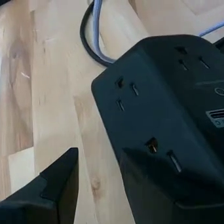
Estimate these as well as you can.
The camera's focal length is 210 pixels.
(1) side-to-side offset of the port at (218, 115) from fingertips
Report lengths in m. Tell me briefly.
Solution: 0.045 metres to the right to line up with the port at (218, 115).
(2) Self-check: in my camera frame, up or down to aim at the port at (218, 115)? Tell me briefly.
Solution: Nudge it up.
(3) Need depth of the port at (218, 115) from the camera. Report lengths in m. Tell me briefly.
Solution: About 0.085 metres.
